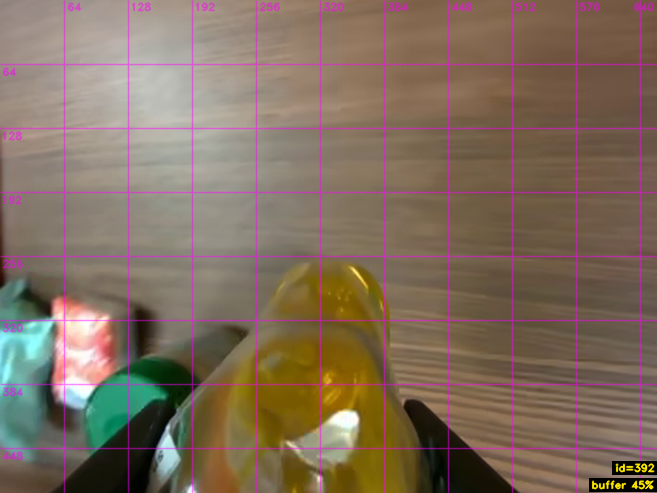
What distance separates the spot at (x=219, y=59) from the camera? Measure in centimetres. 28.1cm
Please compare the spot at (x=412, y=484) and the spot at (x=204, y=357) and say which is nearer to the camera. The spot at (x=412, y=484)
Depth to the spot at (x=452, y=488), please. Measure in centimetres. 6.7cm
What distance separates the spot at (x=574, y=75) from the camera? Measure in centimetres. 22.7cm
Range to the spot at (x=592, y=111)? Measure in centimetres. 22.7cm
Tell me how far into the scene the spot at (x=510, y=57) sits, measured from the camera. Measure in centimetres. 23.4cm
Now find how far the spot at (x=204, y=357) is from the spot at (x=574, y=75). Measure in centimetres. 22.1cm
